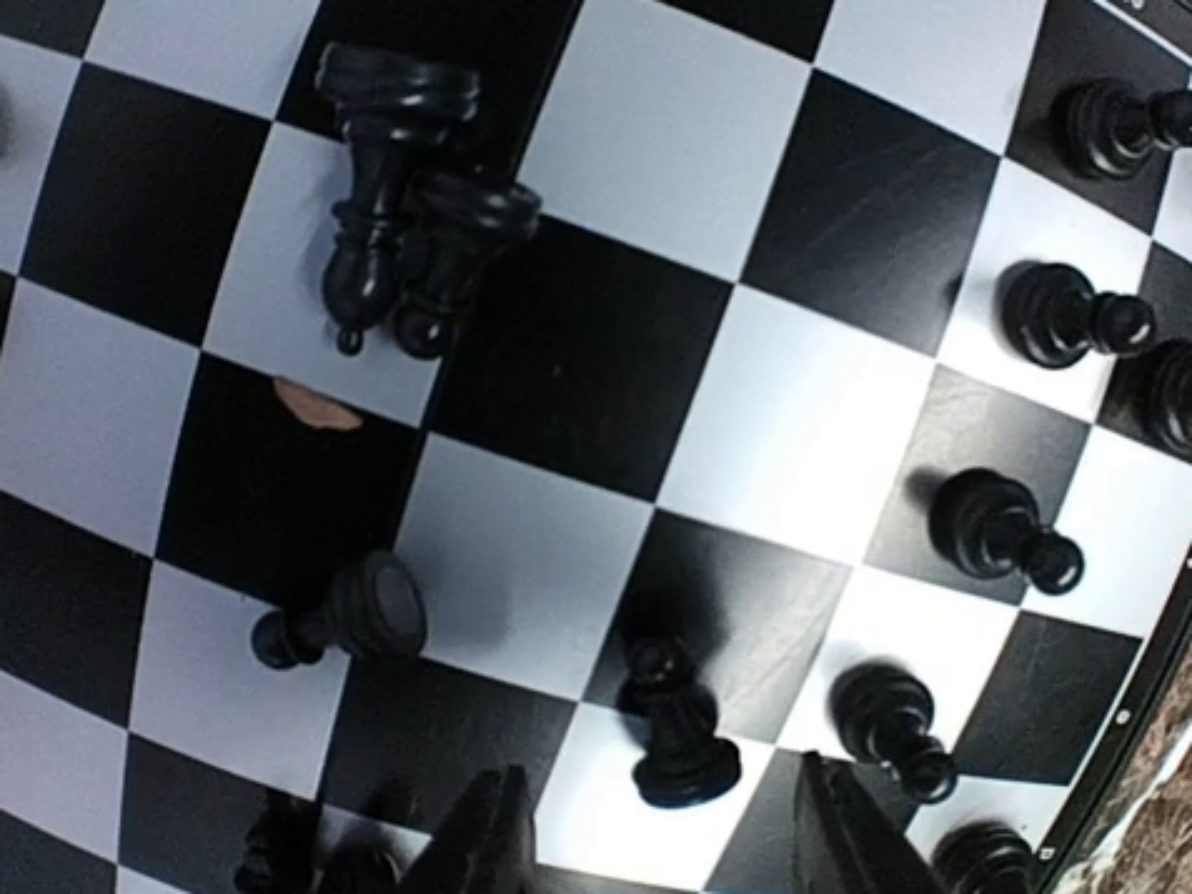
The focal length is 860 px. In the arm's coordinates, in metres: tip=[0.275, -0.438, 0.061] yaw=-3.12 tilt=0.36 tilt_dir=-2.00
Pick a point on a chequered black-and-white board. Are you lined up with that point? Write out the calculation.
Chequered black-and-white board: pixel (775, 68)
Where the gripper would land: (644, 736)
Gap right in the picture ≈ 0.021 m
Gap up in the picture ≈ 0.089 m
Picture right, in the arm's axes = (cos(yaw), sin(yaw)) = (cos(-3.12), sin(-3.12)) = (-1.000, -0.022)
Picture up, in the arm's axes = (-sin(yaw), cos(yaw)) = (0.022, -1.000)
Move = gap right × picture right + gap up × picture up = 0.021 × (-1.000, -0.022) + 0.089 × (0.022, -1.000) = (-0.019, -0.089) m
Target = tip + move = (0.275, -0.438) + (-0.019, -0.089) = (0.256, -0.527) m
Distance to move = √((-0.019)² + (-0.089)²) = 0.091 m
Lined up (within 0.02 m)? 0.091 ≥ 0.02, so no
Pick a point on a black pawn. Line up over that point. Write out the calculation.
Black pawn: pixel (985, 527)
Where the gripper would land: (644, 736)
Gap right in the picture ≈ 0.050 m
Gap up in the picture ≈ 0.026 m
Picture right, in the arm's axes = (cos(yaw), sin(yaw)) = (cos(-3.12), sin(-3.12)) = (-1.000, -0.022)
Picture up, in the arm's axes = (-sin(yaw), cos(yaw)) = (0.022, -1.000)
Move = gap right × picture right + gap up × picture up = 0.050 × (-1.000, -0.022) + 0.026 × (0.022, -1.000) = (-0.049, -0.027) m
Target = tip + move = (0.275, -0.438) + (-0.049, -0.027) = (0.226, -0.465) m
Distance to move = √((-0.049)² + (-0.027)²) = 0.056 m
Already lined up (within 0.02 m)? 0.056 ≥ 0.02, so no
